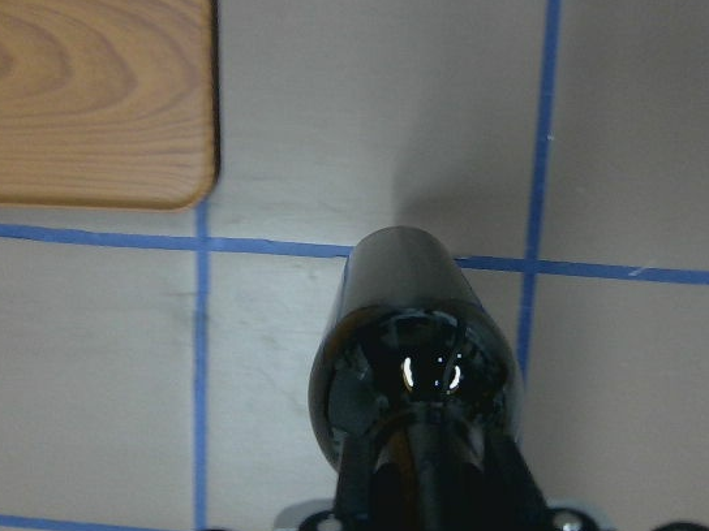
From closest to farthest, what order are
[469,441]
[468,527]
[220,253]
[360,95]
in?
[468,527]
[469,441]
[360,95]
[220,253]

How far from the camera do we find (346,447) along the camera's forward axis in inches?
6.04

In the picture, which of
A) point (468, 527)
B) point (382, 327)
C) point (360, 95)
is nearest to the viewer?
point (468, 527)

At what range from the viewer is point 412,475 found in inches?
5.34

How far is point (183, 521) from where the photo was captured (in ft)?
1.604

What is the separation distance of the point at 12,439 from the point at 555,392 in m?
0.423

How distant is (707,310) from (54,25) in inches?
19.98

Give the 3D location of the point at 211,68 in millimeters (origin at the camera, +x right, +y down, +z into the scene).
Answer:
(-100, -138, 424)

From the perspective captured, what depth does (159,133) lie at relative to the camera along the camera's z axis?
17.07 inches

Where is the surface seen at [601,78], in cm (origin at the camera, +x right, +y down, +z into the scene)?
(17.0, -12.9, 40.6)

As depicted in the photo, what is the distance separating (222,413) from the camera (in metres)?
0.470

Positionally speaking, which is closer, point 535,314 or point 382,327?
point 382,327

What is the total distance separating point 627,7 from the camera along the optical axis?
1.300 feet

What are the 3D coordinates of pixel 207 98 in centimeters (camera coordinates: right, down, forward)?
(-10.3, -11.8, 42.7)

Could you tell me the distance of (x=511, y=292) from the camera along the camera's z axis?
436 mm

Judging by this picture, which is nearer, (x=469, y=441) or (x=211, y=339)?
(x=469, y=441)

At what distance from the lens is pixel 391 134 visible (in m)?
0.424

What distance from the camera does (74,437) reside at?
0.484 m

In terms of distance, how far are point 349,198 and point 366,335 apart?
0.850 ft

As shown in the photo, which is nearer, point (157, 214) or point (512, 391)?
point (512, 391)

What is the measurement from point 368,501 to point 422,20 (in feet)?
1.177

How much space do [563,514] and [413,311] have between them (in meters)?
0.081

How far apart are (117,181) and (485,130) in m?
0.265
